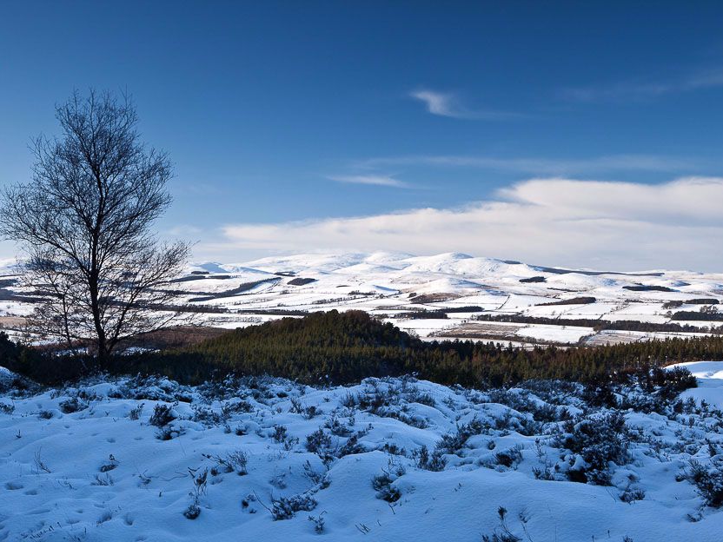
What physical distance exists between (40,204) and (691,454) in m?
15.5

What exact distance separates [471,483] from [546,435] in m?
2.81

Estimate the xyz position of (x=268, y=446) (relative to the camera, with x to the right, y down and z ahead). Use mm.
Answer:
(-1323, 2488, 6365)

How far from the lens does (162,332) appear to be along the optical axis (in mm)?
14587

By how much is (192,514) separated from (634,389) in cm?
1492

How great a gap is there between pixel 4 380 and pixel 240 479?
960 centimetres

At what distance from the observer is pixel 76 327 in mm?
13439

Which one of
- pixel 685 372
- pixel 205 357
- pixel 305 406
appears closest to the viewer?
pixel 305 406

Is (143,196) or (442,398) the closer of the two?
(442,398)

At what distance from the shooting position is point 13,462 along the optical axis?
19.9 ft

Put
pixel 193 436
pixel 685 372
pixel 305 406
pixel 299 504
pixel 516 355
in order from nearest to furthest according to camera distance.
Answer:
pixel 299 504 < pixel 193 436 < pixel 305 406 < pixel 685 372 < pixel 516 355

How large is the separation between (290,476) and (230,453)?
3.26ft

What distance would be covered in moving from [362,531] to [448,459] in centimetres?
212

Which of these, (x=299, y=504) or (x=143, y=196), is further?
(x=143, y=196)

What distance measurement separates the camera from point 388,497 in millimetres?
4754

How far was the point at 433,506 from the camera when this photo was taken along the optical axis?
4428mm

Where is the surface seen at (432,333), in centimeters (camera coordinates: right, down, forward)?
(1137, 1020, 7344)

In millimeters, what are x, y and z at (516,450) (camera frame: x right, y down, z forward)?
(2027, 2354, 5991)

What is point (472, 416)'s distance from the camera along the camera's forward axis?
29.6ft

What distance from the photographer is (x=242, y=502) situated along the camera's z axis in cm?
491

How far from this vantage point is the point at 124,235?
44.3 feet

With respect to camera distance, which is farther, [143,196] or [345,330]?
[345,330]

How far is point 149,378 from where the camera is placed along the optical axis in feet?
39.0
